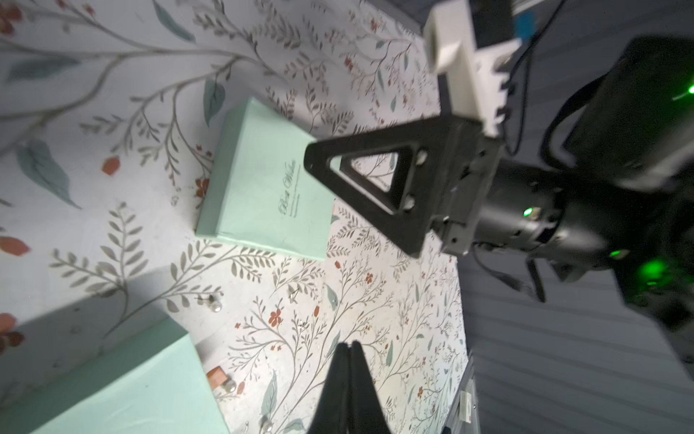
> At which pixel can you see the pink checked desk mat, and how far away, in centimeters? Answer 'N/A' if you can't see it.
N/A
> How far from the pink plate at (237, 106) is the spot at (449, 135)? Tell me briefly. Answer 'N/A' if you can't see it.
N/A
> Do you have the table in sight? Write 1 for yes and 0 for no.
1
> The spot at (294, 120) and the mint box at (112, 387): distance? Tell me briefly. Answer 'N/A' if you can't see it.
Just about 20.5 cm.
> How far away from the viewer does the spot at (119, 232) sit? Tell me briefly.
About 13.6 cm.
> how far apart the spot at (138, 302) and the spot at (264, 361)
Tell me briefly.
~10.2 cm
